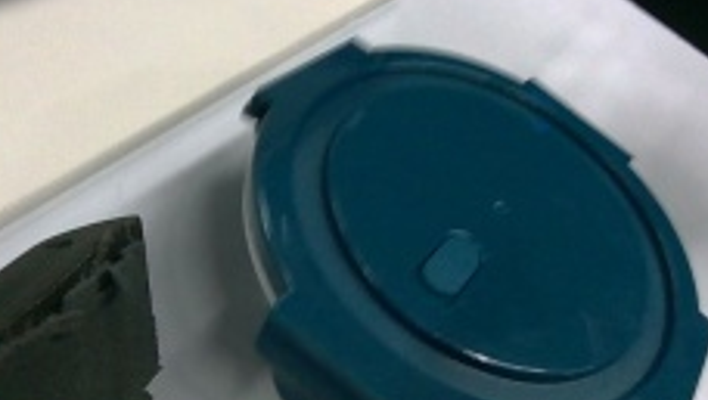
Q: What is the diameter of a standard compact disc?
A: A standard compact disc is 12 centimetres in diameter.
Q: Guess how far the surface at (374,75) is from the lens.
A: 22.6 cm
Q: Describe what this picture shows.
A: A round container with a teal clip-on lid sits on a white surface, with a dark grey object at the left edge and a cream-coloured surface at the upper left.
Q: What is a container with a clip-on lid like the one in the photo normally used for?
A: It is normally used for storing food and keeping it fresh.
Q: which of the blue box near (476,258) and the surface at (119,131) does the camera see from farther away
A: the surface at (119,131)
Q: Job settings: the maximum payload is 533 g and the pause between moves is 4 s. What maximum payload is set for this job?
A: 533 g
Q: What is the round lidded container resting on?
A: It is resting on a white surface.
